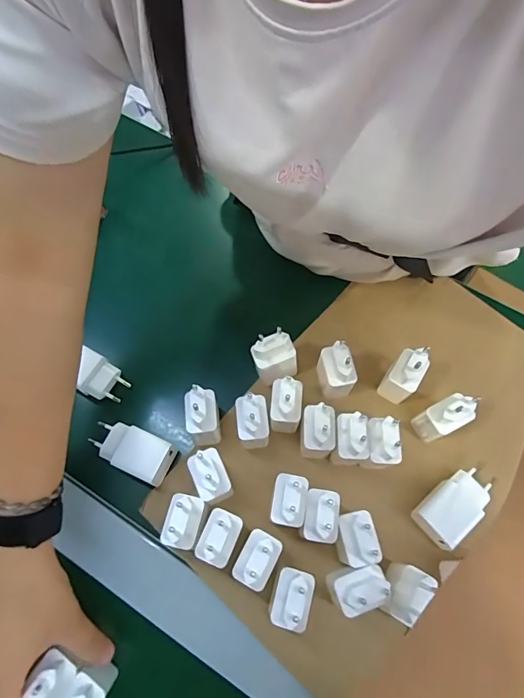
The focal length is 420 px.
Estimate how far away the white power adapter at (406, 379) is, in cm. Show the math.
Edges: (426, 347), (389, 402)
Physical span ≈ 6.2 cm
Apparent span = √((426 - 389)² + (402 - 347)²) = 66 px
Distance = focal length · physical span / apparent span = 420 · 6.2 / 66 = 39.5 cm
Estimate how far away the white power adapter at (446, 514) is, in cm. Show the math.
Edges: (490, 483), (433, 542)
Physical span ≈ 7.4 cm
Apparent span = √((490 - 433)² + (542 - 483)²) = 82 px
Distance = focal length · physical span / apparent span = 420 · 7.4 / 82 = 37.9 cm
